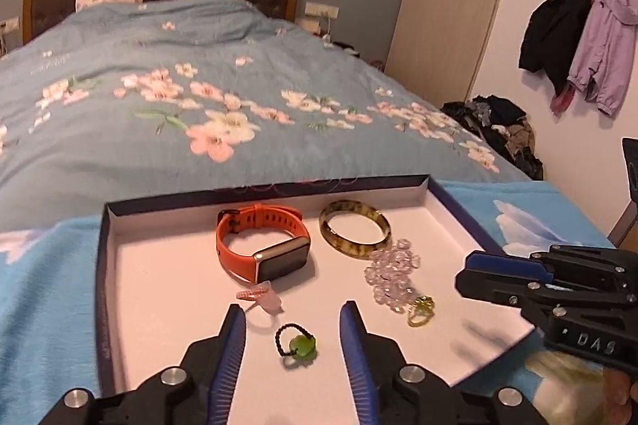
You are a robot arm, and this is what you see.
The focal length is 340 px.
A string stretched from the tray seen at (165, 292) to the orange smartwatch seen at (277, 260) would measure 7.4 cm.
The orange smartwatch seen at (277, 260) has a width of 6.5 cm.
